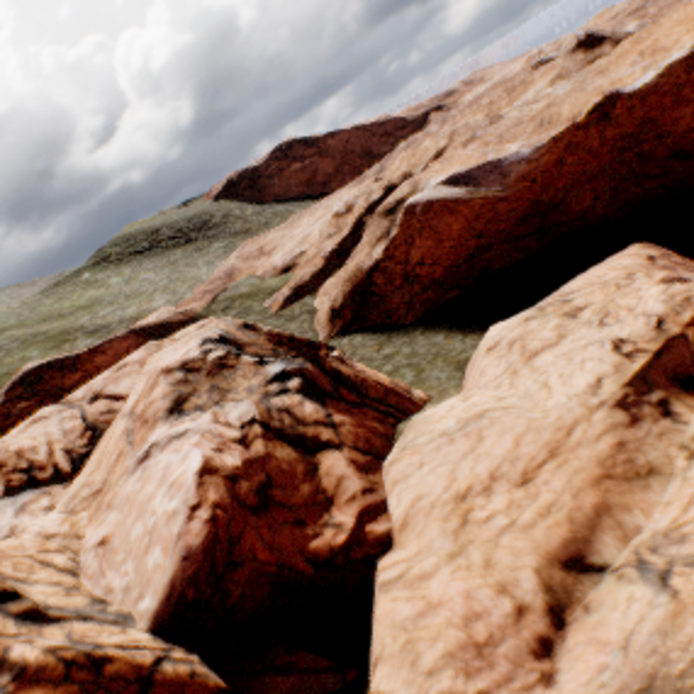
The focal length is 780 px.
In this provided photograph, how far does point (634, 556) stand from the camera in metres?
16.9

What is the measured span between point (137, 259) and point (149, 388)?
50220 millimetres

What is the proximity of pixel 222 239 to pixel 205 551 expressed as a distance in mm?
55589

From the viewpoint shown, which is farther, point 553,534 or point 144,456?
point 144,456

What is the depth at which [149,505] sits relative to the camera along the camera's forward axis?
2099cm

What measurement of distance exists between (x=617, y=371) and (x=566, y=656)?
347 inches

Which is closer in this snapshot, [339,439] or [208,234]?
[339,439]

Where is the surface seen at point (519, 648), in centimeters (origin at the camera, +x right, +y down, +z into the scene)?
(336, 605, 1623)

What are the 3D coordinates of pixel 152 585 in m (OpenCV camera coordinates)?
(-4.94, 5.96, 19.15)

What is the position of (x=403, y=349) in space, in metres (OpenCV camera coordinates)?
(2.39, 0.10, 36.46)

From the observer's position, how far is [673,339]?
22.3m

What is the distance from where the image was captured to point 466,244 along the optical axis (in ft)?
129

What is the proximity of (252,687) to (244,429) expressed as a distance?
755 centimetres

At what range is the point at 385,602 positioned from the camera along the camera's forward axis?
724 inches

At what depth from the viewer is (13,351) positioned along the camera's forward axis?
179 feet

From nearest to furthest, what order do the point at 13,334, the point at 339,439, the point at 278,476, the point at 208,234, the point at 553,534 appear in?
the point at 553,534, the point at 278,476, the point at 339,439, the point at 13,334, the point at 208,234

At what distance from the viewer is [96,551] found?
2231cm

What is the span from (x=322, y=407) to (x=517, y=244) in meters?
20.8

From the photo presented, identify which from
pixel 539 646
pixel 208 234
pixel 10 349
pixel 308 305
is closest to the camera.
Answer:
pixel 539 646

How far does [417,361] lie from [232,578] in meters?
17.7

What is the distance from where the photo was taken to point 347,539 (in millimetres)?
20356

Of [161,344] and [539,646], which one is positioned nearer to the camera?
[539,646]

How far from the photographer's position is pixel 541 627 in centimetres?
1651
